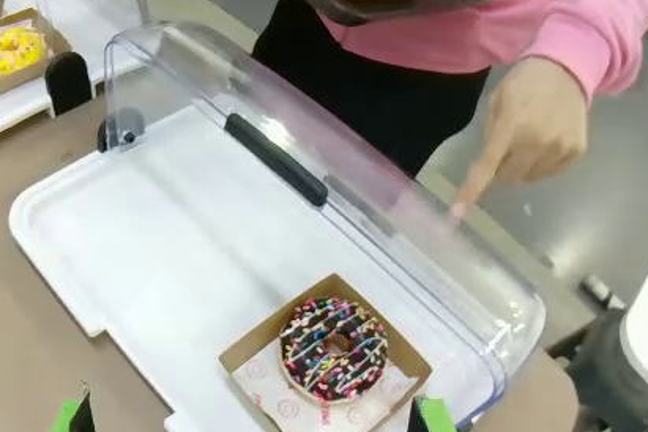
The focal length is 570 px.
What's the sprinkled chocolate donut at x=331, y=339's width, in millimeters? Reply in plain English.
A grasp on the sprinkled chocolate donut at x=331, y=339 requires a jaw opening of about 92 mm.
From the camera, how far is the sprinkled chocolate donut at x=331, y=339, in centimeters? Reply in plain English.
Measured from the camera, the sprinkled chocolate donut at x=331, y=339 is 48.6 cm away.
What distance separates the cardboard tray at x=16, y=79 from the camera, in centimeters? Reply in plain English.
The camera sees the cardboard tray at x=16, y=79 at a depth of 66.0 cm.
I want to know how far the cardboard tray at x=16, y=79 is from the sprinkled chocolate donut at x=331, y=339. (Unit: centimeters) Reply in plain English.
distance from the cardboard tray at x=16, y=79 to the sprinkled chocolate donut at x=331, y=339 is roughly 49.8 cm
